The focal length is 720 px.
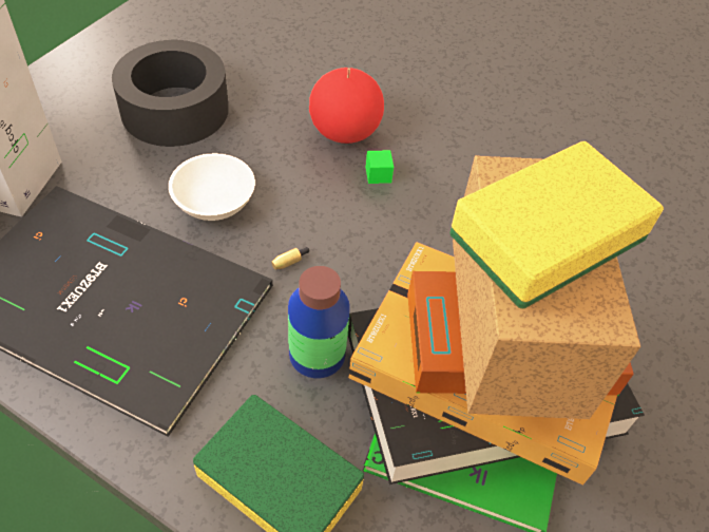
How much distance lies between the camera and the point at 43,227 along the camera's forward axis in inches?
25.54

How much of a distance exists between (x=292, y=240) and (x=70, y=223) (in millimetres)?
203

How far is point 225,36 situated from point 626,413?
0.611 m

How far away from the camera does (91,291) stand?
23.97 inches

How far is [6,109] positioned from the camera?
0.609 m

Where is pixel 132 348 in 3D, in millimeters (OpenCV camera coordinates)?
(-179, 67, 578)

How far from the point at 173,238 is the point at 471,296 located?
305 millimetres

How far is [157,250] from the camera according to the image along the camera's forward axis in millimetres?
640

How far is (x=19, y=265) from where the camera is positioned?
2.038 ft

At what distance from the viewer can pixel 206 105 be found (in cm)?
71.8

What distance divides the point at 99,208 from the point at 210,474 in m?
0.292

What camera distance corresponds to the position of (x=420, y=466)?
510mm

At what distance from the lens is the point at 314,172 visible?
72.6cm

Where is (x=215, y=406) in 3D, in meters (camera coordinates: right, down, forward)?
(-0.108, 0.110, 0.562)

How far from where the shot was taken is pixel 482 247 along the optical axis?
404mm

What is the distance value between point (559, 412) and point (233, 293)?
0.954 feet

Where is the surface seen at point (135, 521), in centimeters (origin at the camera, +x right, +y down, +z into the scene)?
(-42.5, 49.6, 139.2)
